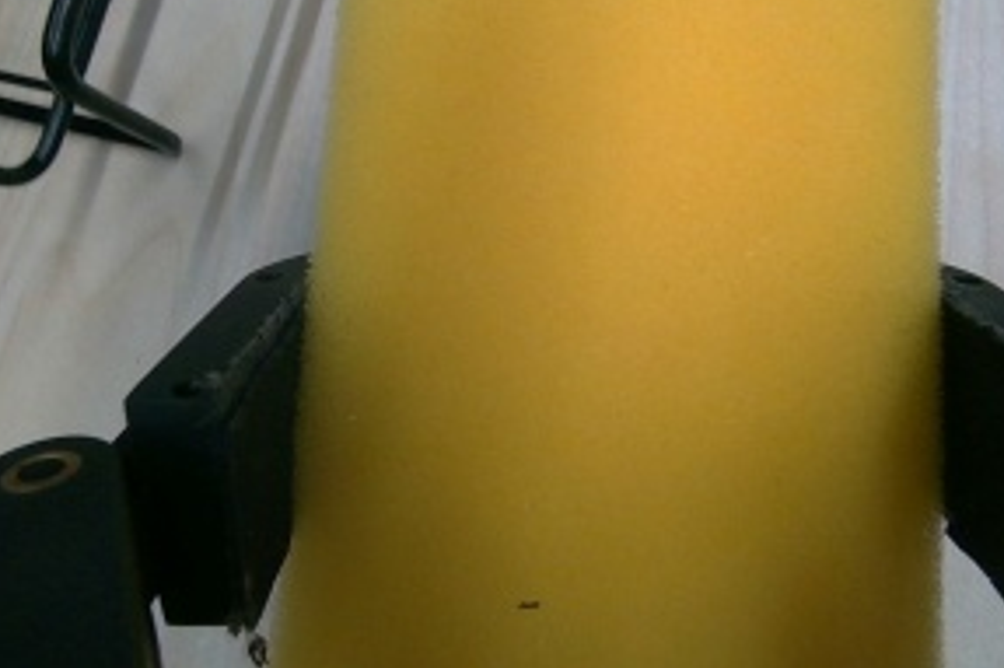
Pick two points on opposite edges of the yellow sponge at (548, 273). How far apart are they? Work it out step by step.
True span ~ 6.8 cm
Edges: (317, 268), (936, 282)
Apparent span = sqrt((936 - 317)**2 + (282 - 268)**2) = 619 px
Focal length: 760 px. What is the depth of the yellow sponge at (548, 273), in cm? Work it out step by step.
Distance = focal length * true span / apparent span = 760 * 6.8 / 619 = 8.3 cm
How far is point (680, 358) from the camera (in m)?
0.08
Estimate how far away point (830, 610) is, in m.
0.08
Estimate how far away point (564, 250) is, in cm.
8.0
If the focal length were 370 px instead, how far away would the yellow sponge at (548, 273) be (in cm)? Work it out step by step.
Distance = focal length * true span / apparent span = 370 * 6.8 / 619 = 4.1 cm
